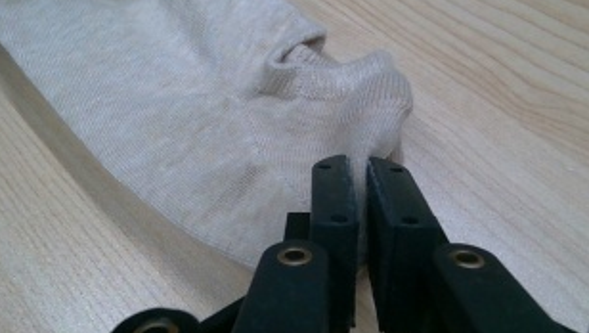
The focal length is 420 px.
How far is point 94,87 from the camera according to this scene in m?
0.15

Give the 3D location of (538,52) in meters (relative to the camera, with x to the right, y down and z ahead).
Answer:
(0.095, -0.044, 0.156)

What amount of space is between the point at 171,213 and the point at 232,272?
2.4cm

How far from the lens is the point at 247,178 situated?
4.48 inches

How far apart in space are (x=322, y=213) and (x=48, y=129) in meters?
0.12

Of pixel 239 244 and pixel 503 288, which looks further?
pixel 239 244

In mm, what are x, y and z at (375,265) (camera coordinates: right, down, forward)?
(17, 20, 84)

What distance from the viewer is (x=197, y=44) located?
154 millimetres

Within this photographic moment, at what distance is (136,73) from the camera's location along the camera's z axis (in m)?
0.15

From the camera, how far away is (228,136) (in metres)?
0.12

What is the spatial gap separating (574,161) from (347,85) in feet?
0.26

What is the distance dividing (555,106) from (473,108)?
0.097 ft

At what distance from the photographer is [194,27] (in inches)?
6.15

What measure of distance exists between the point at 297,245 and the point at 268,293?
14 millimetres

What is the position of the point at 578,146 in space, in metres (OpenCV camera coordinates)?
(0.096, -0.007, 0.134)

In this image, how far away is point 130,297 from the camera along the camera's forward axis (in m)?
0.12

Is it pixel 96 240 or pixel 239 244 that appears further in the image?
pixel 96 240

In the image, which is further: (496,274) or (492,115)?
(492,115)

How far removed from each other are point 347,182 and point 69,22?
13.8cm

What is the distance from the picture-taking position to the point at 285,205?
10.8 cm

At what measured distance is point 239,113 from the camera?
0.13 m

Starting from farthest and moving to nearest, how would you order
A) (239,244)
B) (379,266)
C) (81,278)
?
1. (81,278)
2. (239,244)
3. (379,266)

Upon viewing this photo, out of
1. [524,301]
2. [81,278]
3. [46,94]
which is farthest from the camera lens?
[46,94]
